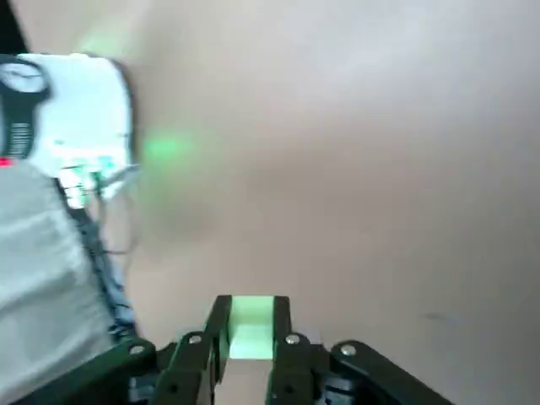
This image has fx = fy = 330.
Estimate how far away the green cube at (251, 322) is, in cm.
13.6
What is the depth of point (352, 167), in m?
0.277
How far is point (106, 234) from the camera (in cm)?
64.1
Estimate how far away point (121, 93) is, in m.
0.427
